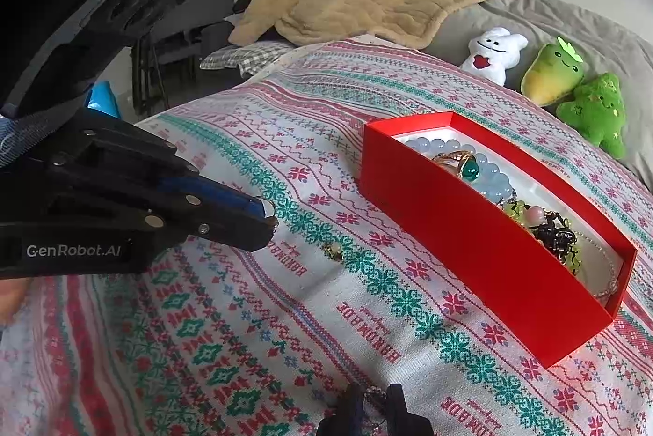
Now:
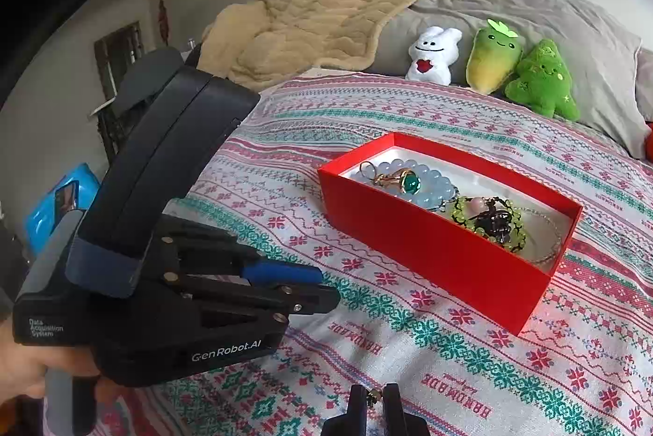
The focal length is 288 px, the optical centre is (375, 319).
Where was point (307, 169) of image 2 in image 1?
[344, 127]
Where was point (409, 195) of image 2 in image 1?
[466, 181]
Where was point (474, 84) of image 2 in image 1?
[527, 93]
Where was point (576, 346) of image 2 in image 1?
[600, 393]
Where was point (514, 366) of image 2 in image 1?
[542, 403]
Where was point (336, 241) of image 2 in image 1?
[364, 211]
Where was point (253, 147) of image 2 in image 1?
[287, 94]
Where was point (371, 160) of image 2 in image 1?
[424, 133]
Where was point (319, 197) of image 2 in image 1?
[352, 159]
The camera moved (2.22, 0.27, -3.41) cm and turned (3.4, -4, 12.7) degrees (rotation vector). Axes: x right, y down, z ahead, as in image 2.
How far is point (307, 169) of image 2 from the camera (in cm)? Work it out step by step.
Same point in image 1: (344, 127)
Lens distortion: too large to triangulate
Estimated depth ~ 27.0 cm
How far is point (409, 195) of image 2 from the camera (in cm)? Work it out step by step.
Same point in image 1: (466, 181)
Lens distortion: too large to triangulate
Estimated depth ~ 18.7 cm
